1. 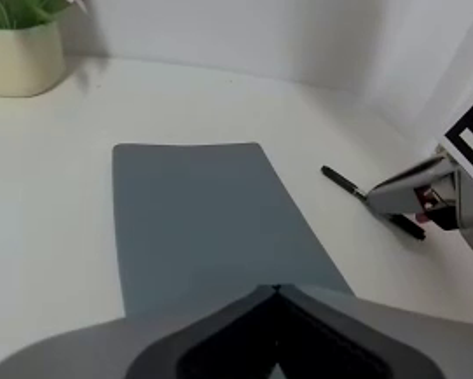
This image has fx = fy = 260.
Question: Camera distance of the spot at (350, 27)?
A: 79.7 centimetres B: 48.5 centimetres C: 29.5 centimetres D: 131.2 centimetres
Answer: B

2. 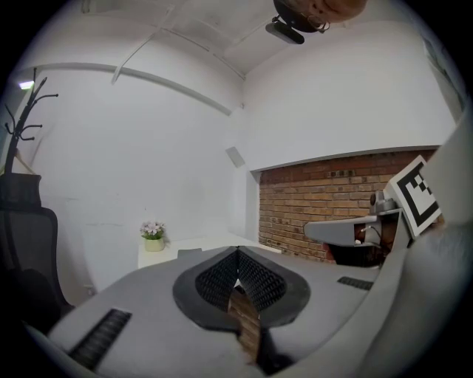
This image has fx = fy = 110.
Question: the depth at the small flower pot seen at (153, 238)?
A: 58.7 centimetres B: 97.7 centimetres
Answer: A

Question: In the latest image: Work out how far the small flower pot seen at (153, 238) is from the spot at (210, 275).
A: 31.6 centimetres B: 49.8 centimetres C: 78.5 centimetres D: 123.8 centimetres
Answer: C

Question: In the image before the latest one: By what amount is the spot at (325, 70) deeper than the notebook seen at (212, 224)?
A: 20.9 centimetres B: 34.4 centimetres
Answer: B

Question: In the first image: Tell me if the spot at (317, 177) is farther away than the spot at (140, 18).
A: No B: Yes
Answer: A

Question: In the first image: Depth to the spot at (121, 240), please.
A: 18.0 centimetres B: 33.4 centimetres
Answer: A

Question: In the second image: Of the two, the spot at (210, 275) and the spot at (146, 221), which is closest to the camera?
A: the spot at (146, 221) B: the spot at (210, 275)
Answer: B

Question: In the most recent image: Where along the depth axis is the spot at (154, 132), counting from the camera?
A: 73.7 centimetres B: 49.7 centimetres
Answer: A

